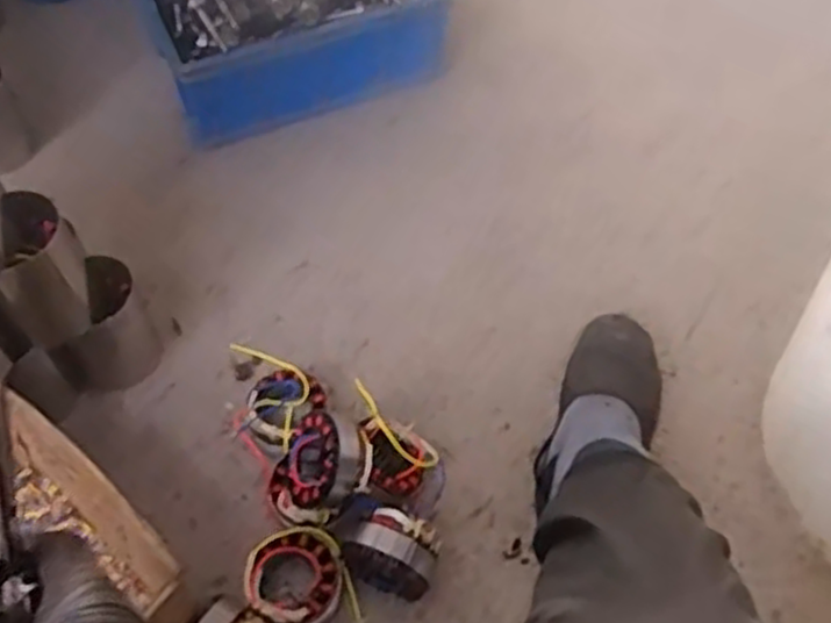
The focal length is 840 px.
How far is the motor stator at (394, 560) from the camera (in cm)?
78.5
